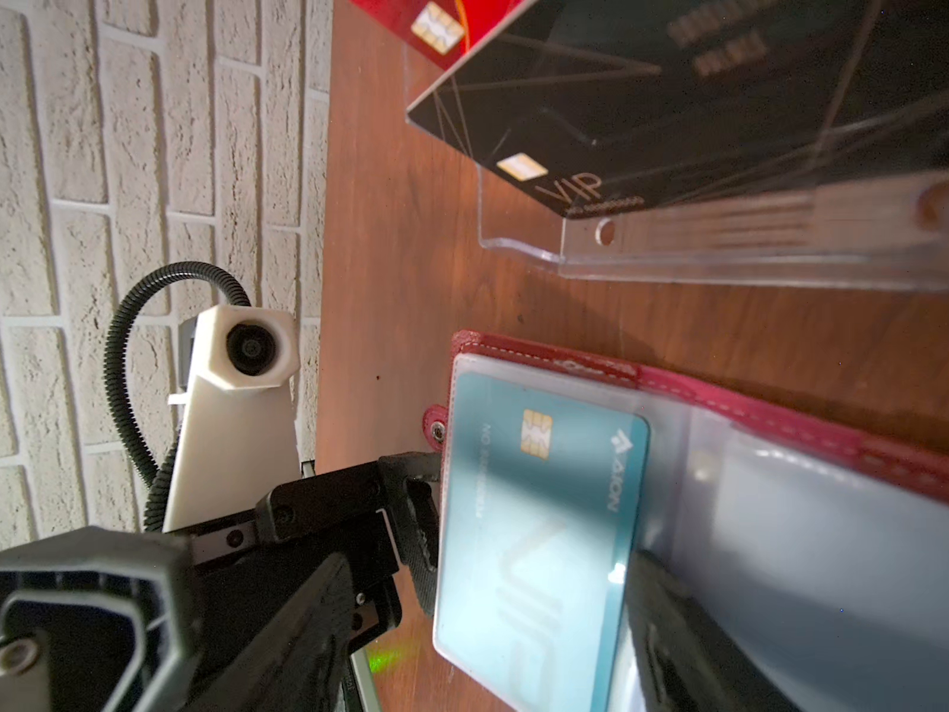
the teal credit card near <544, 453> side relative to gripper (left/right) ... right
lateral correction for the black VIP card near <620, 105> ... right
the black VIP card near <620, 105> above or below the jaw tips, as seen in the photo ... above
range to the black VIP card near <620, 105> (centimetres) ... 6.3
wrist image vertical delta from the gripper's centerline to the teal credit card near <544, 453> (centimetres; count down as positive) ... -2.0
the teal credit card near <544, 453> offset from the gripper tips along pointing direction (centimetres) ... 1.7
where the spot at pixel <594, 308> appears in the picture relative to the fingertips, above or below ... above
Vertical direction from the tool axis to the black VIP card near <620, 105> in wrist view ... up
